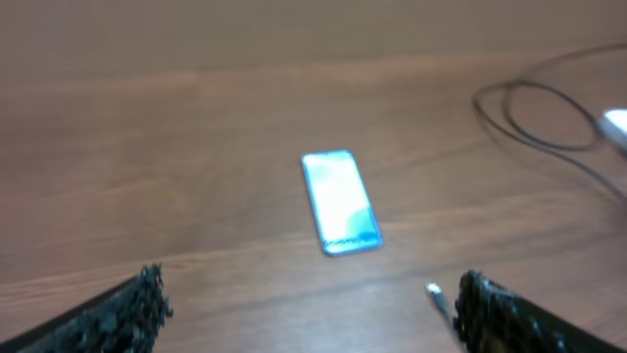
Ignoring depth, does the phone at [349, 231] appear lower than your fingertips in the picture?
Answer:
No.
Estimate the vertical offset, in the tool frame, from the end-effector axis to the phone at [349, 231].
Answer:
Down by 17.0 centimetres.
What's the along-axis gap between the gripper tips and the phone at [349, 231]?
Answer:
26.5 centimetres.
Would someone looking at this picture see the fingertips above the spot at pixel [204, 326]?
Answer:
Yes.
